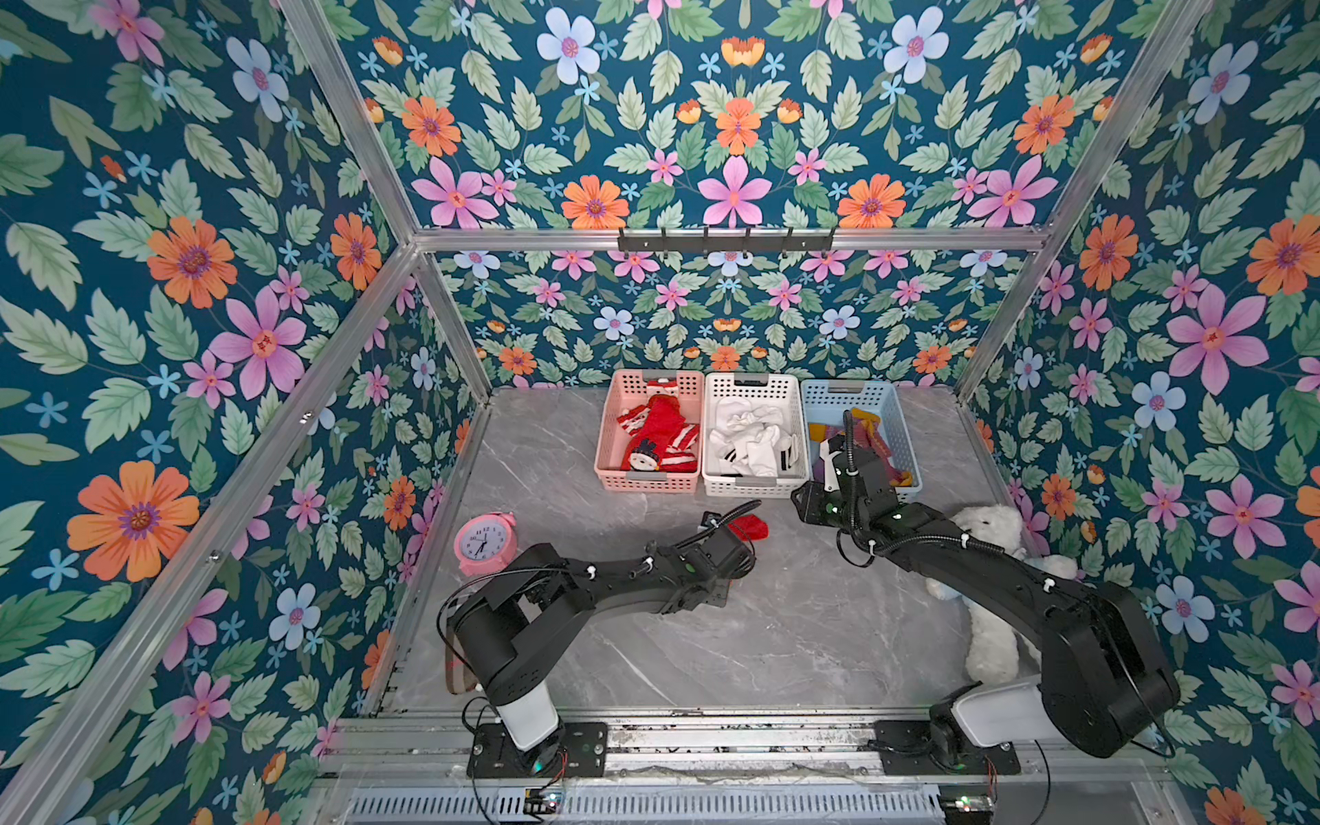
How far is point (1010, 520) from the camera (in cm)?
89.8
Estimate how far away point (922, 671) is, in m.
0.824
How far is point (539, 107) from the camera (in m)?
0.787
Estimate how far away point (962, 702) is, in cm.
63.8
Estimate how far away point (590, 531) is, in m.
0.988
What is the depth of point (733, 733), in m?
0.773
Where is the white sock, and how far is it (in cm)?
(750, 438), 105.1 cm
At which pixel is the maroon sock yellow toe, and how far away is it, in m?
(865, 424), 1.072 m
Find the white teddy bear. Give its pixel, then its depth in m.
(996, 647), 0.792 m
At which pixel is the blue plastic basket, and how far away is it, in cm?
(881, 426), 115.1 cm
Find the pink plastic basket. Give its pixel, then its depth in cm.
(650, 441), 106.0 cm
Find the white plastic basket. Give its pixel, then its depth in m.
(754, 427), 1.089 m
